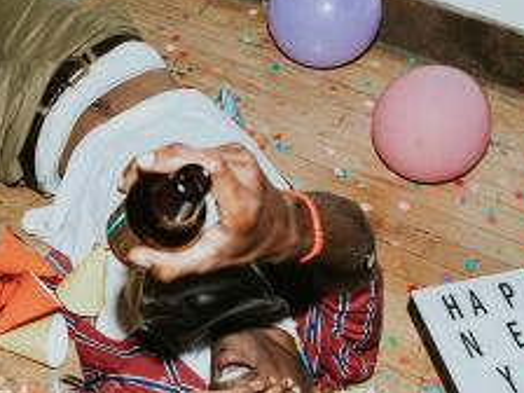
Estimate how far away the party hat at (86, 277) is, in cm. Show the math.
Edges: (96, 248), (95, 316)
True span ≈ 19.4 cm
Apparent span = √((96 - 95)² + (316 - 248)²) = 68 px
Focal length ≈ 690 px
Distance from the camera = focal length · true span / apparent span = 690 · 19.4 / 68 = 196.9 cm
